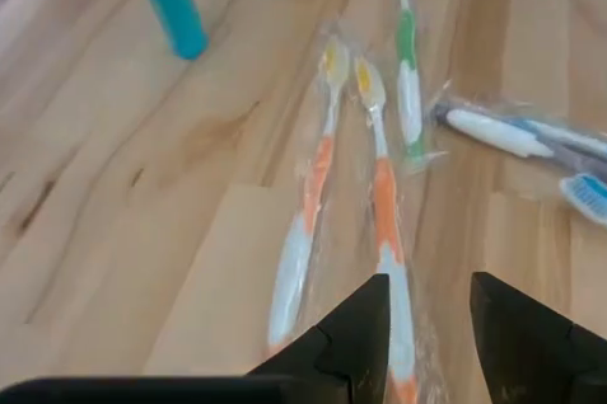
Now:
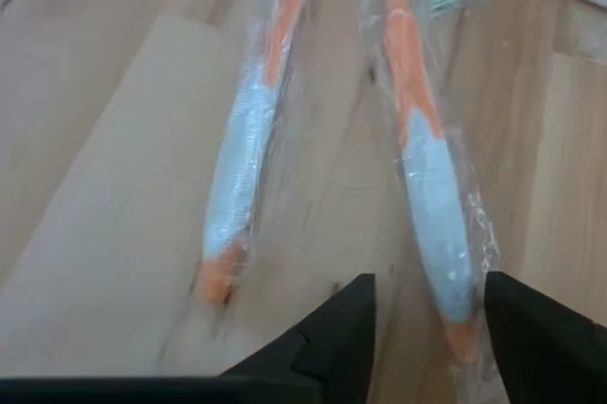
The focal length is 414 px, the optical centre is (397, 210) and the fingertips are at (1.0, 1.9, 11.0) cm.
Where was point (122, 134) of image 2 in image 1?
[211, 266]
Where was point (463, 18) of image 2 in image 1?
[430, 175]
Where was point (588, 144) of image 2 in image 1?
[517, 256]
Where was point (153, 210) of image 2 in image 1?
[234, 313]
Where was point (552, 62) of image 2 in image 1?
[491, 200]
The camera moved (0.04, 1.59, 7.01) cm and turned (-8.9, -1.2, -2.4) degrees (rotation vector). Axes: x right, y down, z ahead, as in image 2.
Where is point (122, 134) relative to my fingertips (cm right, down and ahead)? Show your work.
Match in image 1: (211, 266)
Lens distortion: small
Without the rotation = (211, 266) rotated by (8.9, 1.2, 2.4) degrees = (222, 194)
Parallax in x = 222 - 122 = 100 px
Pixels from centre = 222 - 397 = -175 px
Depth = (focal length × move right - pixels from centre × move ahead) / parallax = (414 × 0.04 - (-175) × 7.01) / 100 = (16.56 - (-1226.75)) / 100 = 1243.31 / 100 = 12.4 cm
Right of the camera = (x - centre x) × depth / focal length = (122 - 397) × 12.4 / 414 = -8.2 cm
Down from the camera = (y - centre y) × depth / focal length = (134 - 210) × 12.4 / 414 = -2.3 cm
Offset = (right, down, depth) - fingertips = (-8.2, -2.3, 12.4) - (1.0, 1.9, 11.0) = (-9.2, -4.2, 1.4) cm
Between the fingers? no
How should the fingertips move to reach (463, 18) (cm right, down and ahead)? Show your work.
Match in image 1: (430, 175)
Lens distortion: small
Without the rotation = (430, 175) rotated by (8.9, 1.2, 2.4) degrees = (443, 110)
Parallax in y = 110 - 18 = 92 px
Pixels from centre = 110 - 210 = -100 px
Depth = (focal length × move down - pixels from centre × move ahead) / parallax = (414 × 1.59 - (-100) × 7.01) / 92 = (658.26 - (-701)) / 92 = 1359.26 / 92 = 14.8 cm
Right of the camera = (x - centre x) × depth / focal length = (463 - 397) × 14.8 / 414 = 2.4 cm
Down from the camera = (y - centre y) × depth / focal length = (18 - 210) × 14.8 / 414 = -6.9 cm
Offset = (right, down, depth) - fingertips = (2.4, -6.9, 14.8) - (1.0, 1.9, 11.0) = (1.4, -8.8, 3.8) cm
Between the fingers? no
